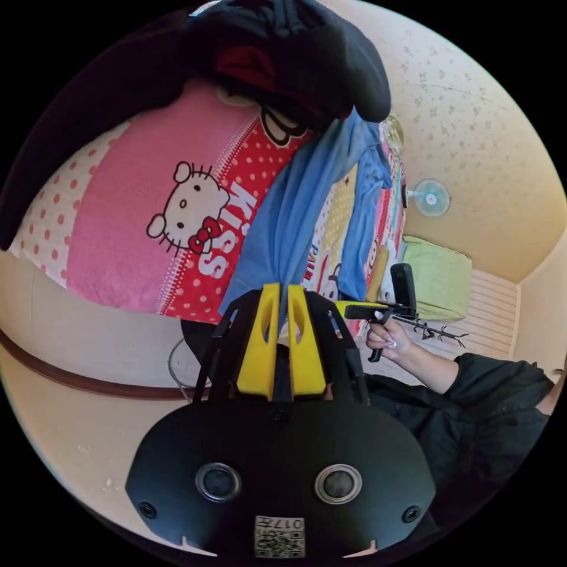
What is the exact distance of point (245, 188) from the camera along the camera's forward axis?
213mm

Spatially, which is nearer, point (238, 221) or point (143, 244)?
point (143, 244)

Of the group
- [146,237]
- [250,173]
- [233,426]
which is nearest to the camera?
[233,426]

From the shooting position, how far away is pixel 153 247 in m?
0.15

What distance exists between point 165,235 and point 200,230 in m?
0.05

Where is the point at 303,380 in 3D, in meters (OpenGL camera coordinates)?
(0.007, -0.038, -0.064)

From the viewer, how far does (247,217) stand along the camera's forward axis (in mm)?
230

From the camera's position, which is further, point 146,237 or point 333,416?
point 146,237

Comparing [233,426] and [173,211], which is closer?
[233,426]

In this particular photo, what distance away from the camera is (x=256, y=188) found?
22.5 centimetres

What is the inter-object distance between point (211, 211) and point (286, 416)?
8.88 inches

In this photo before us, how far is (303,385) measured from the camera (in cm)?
6.2

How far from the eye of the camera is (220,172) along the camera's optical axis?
7.02 inches

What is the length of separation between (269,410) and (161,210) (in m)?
0.21

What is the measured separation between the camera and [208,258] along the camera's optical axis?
211mm

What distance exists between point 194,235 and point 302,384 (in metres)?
0.20

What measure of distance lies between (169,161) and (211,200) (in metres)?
0.08

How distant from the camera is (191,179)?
6.10 inches

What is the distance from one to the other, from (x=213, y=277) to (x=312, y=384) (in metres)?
0.21

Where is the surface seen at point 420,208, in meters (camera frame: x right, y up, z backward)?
(1.310, 0.800, -1.185)

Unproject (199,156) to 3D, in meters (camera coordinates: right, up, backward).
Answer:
(-0.108, 0.167, -0.150)

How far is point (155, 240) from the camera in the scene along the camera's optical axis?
0.15 meters

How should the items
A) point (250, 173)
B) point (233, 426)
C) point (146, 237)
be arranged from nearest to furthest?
point (233, 426) → point (146, 237) → point (250, 173)
